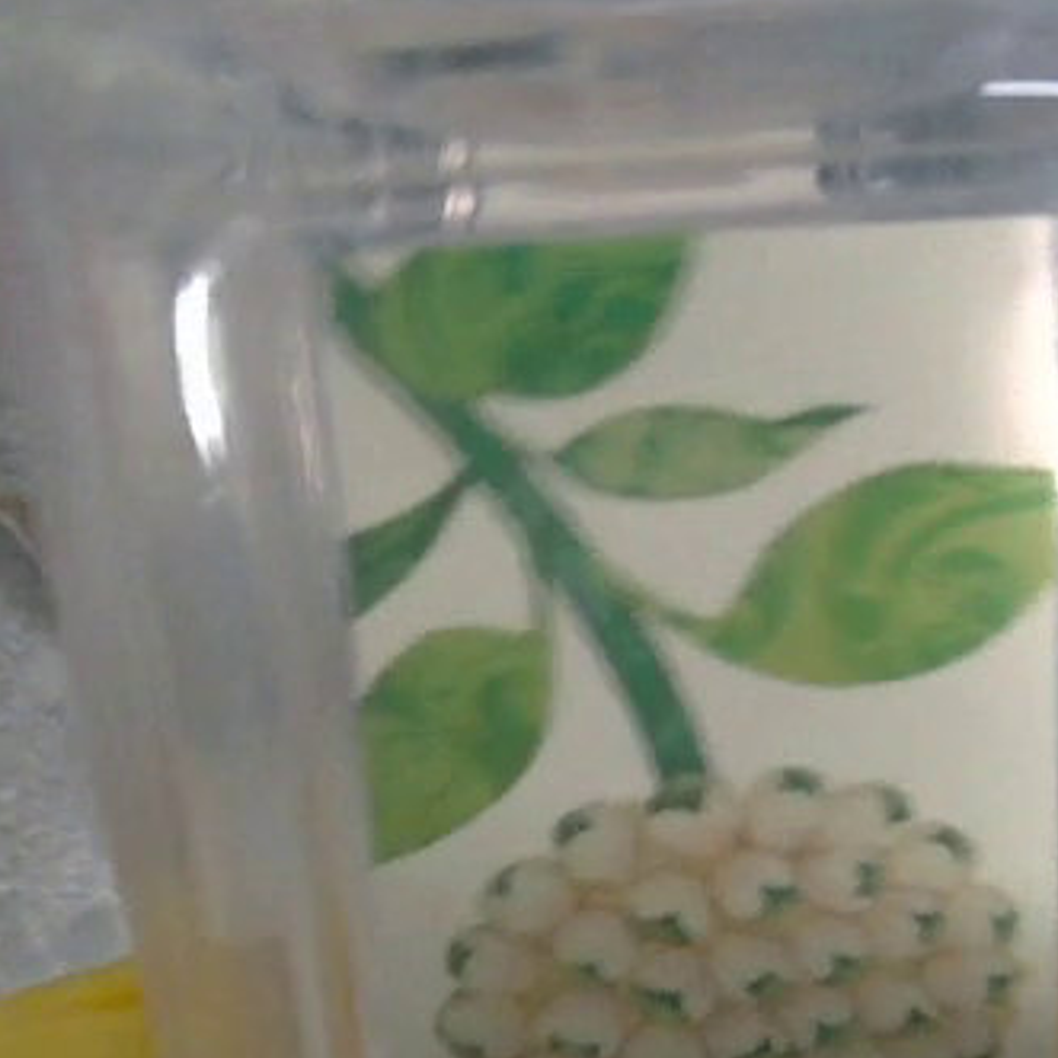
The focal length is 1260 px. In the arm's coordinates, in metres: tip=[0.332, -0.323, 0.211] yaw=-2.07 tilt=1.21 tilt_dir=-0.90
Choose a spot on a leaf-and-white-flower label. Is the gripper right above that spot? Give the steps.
Leaf-and-white-flower label: pixel (704, 720)
Where the gripper would land: (688, 1001)
Gap right in the picture ≈ -0.028 m
Gap up in the picture ≈ 0.004 m
Picture right, in the arm's axes = (cos(yaw), sin(yaw)) = (cos(-2.07), sin(-2.07)) = (-0.479, -0.878)
Picture up, in the arm's axes = (-sin(yaw), cos(yaw)) = (0.878, -0.479)
Move = gap right * picture right + gap up * picture up = -0.028 * (-0.479, -0.878) + 0.004 * (0.878, -0.479) = (0.017, 0.023) m
Target = tip + move = (0.332, -0.323) + (0.017, 0.023) = (0.349, -0.300) m
Length of the move = sqrt(0.017^2 + 0.023^2) = 0.029 m
Lined up (within 0.02 m)? 0.029 >= 0.02, so no
